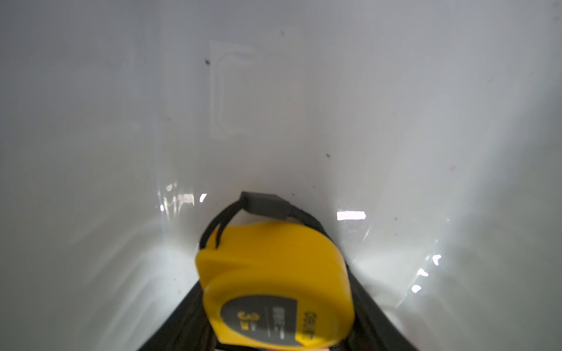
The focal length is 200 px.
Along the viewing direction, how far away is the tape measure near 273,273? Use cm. 5.7 centimeters
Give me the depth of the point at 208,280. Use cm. 6.1 centimeters
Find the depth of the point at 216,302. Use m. 0.060 meters
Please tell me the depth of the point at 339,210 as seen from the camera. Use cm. 8.6 centimeters
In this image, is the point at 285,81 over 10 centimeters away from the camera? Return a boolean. false
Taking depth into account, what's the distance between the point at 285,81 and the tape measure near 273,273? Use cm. 5.5 centimeters
